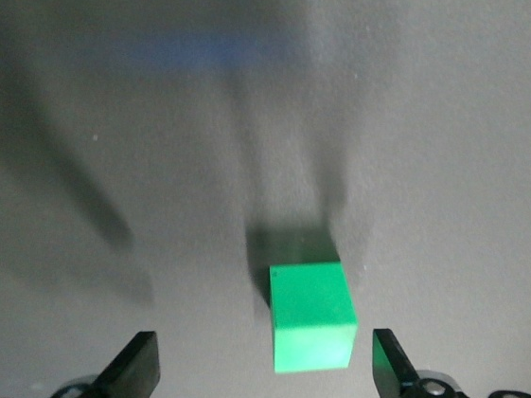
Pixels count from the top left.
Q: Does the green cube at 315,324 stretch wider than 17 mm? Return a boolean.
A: True
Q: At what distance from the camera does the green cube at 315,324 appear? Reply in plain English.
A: The range from the camera to the green cube at 315,324 is 149 mm.
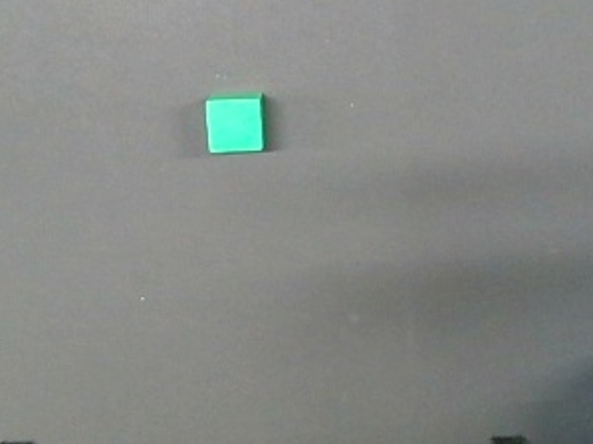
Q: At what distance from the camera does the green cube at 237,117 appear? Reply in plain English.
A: The range from the camera to the green cube at 237,117 is 512 mm.
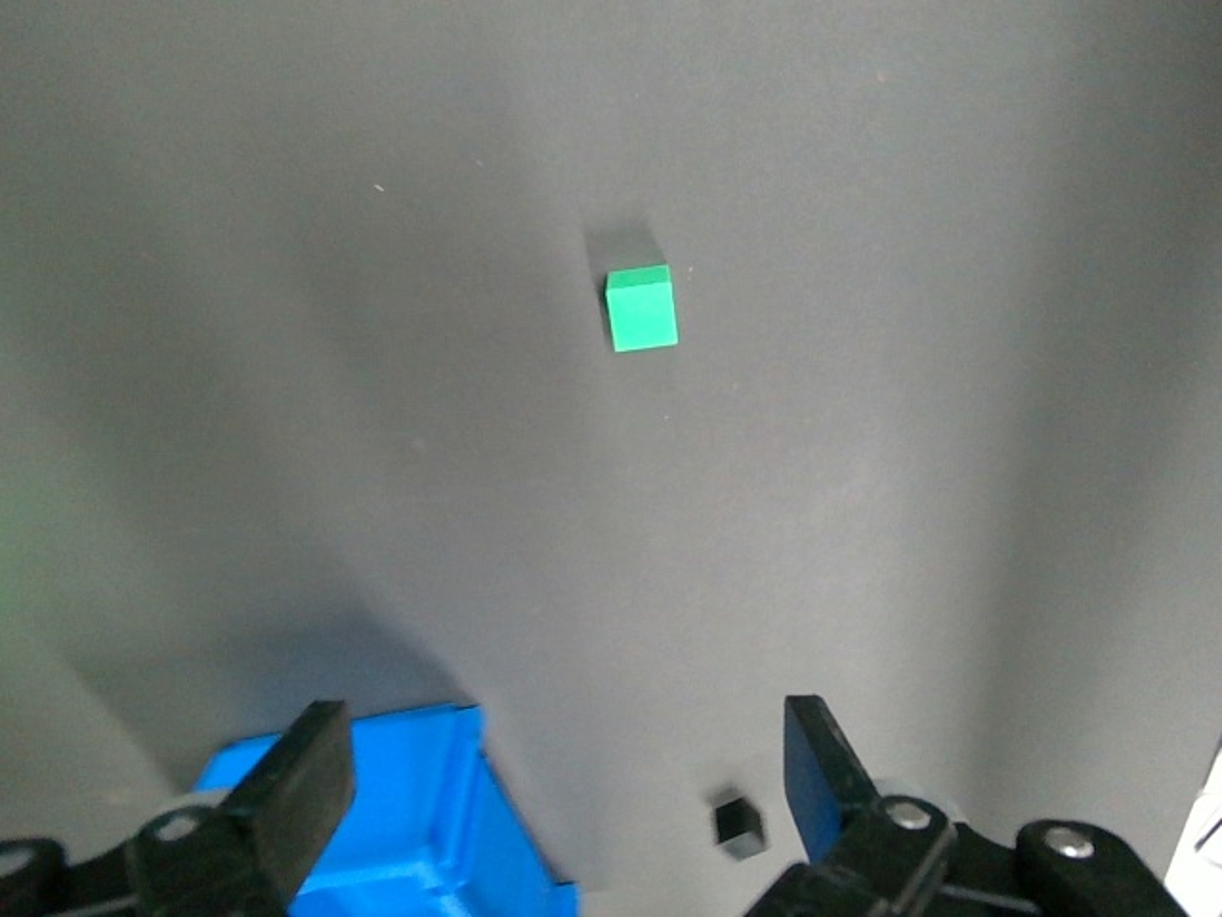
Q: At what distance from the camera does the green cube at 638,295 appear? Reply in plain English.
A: The range from the camera to the green cube at 638,295 is 397 mm.
